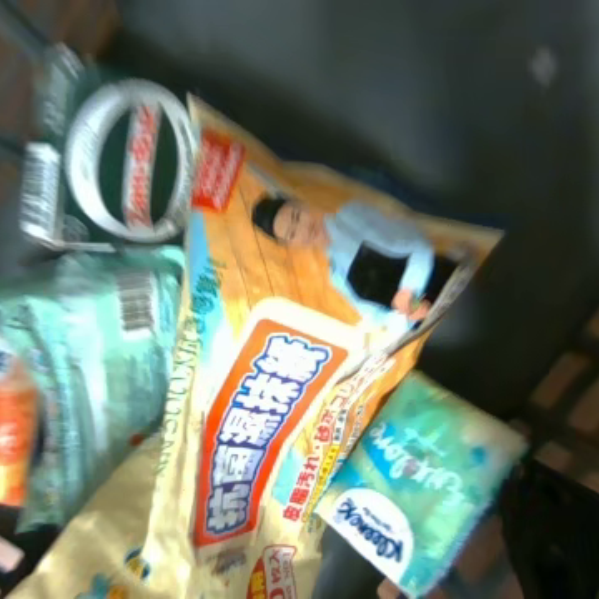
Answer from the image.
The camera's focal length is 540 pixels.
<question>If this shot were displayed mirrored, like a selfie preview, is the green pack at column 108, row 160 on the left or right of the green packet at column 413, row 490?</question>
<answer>right</answer>
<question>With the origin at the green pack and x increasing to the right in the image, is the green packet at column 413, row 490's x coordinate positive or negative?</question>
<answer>positive</answer>
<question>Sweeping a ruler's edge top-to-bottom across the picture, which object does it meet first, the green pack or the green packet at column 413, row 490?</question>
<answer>the green pack</answer>
